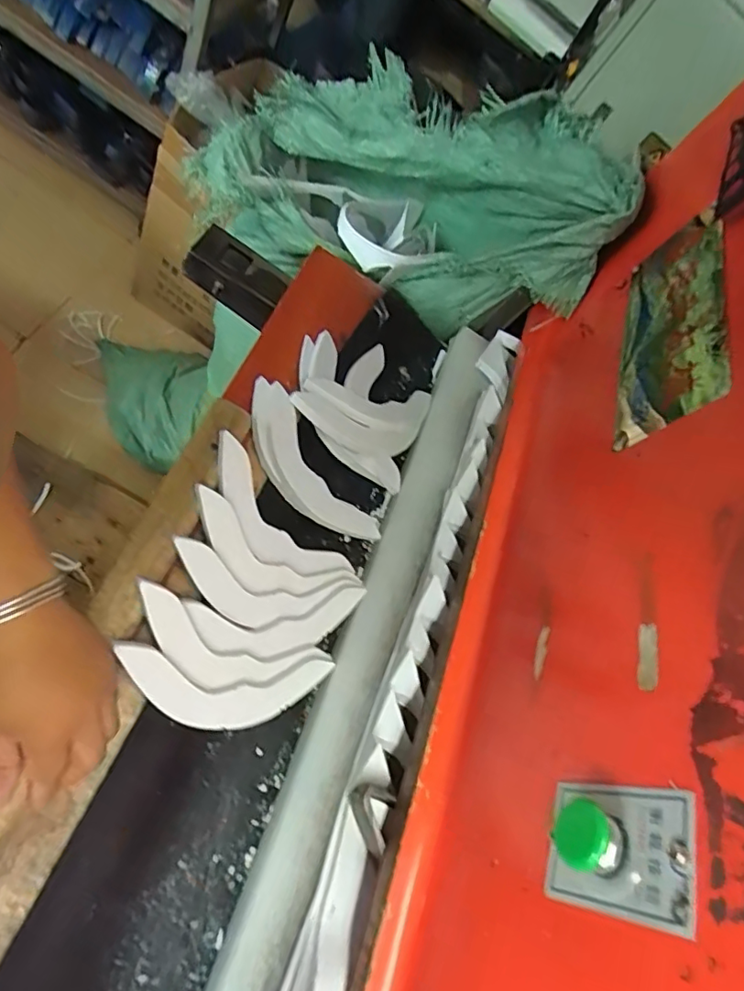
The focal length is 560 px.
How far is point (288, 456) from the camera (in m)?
0.562
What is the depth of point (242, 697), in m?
0.449
